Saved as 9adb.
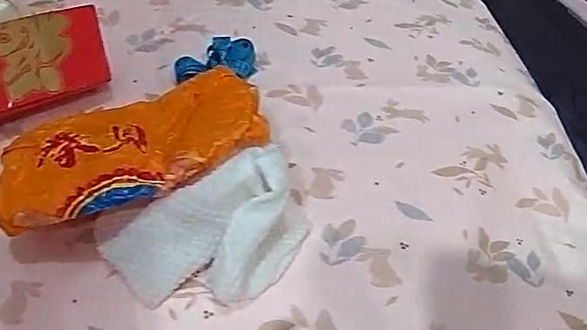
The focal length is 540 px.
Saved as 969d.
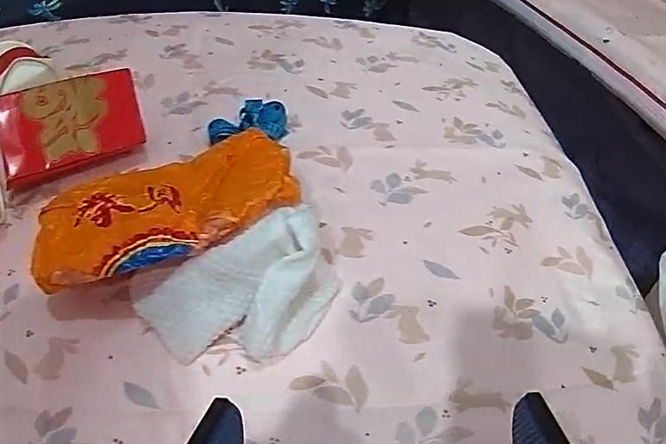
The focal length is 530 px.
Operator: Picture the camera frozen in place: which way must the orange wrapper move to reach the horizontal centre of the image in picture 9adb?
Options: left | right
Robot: right
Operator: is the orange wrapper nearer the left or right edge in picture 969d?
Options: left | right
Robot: left
